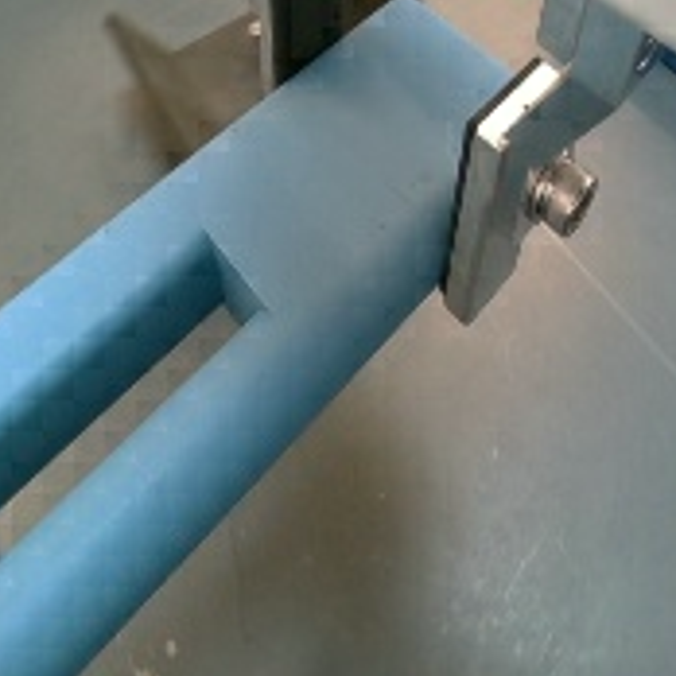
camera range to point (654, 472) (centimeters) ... 22
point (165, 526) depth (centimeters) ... 11
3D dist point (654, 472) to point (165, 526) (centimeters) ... 18
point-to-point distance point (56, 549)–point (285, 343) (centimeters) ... 5
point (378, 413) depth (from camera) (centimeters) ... 24
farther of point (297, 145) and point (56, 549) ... point (297, 145)
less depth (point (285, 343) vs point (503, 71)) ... point (285, 343)
